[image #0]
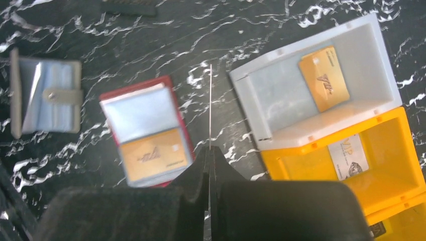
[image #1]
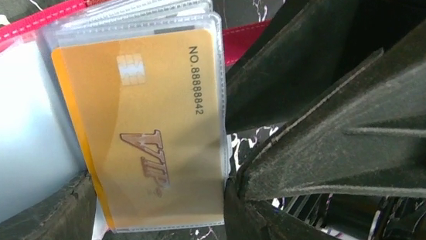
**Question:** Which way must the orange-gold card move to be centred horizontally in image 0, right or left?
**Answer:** Left

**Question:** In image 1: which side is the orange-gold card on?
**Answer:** Left

